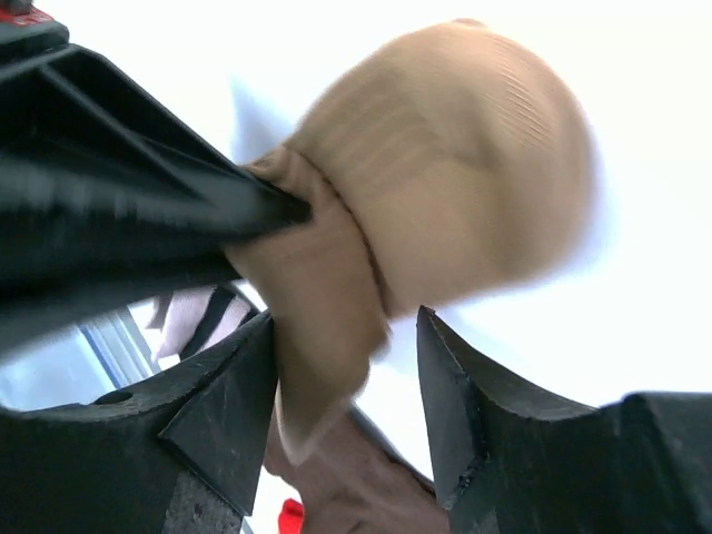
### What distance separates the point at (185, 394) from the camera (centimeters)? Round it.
~8 centimetres

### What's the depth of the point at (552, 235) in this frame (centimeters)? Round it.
~12 centimetres

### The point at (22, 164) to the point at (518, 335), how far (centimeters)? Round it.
~14 centimetres

